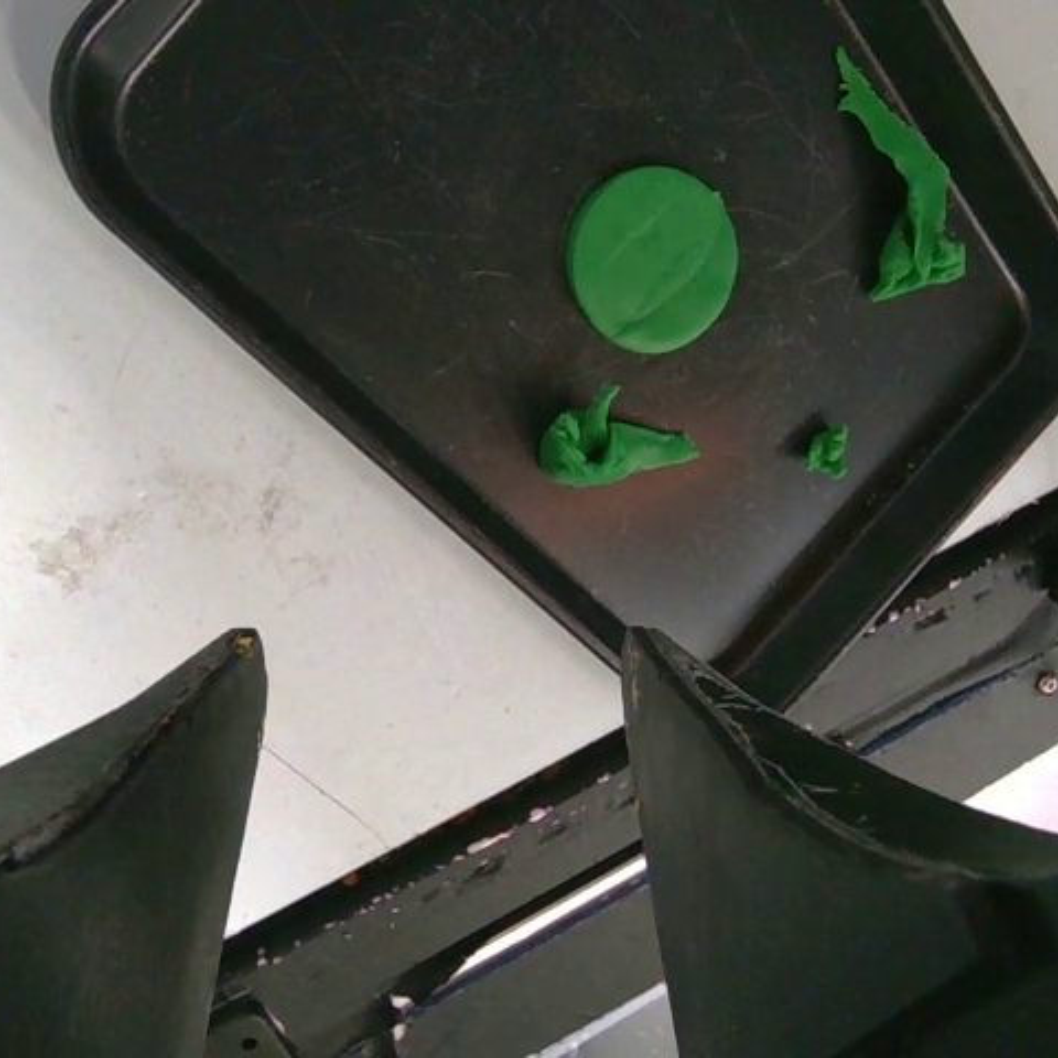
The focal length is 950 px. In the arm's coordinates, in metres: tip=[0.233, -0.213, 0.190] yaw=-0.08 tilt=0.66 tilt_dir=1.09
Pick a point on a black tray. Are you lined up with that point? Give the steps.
Black tray: pixel (342, 155)
Spot straight below the gripper: (290, 437)
Gap right in the picture ≈ 0.020 m
Gap up in the picture ≈ 0.089 m
Picture right, in the arm's axes = (cos(yaw), sin(yaw)) = (cos(-0.08), sin(-0.08)) = (0.997, -0.080)
Picture up, in the arm's axes = (-sin(yaw), cos(yaw)) = (0.080, 0.997)
Move = gap right · picture right + gap up · picture up = 0.020 · (0.997, -0.080) + 0.089 · (0.080, 0.997) = (0.027, 0.087) m
Target = tip + move = (0.233, -0.213) + (0.027, 0.087) = (0.260, -0.126) m
Length of the move = √(0.027² + 0.087²) = 0.091 m
Lined up (within 0.02 m)? 0.091 ≥ 0.02, so no
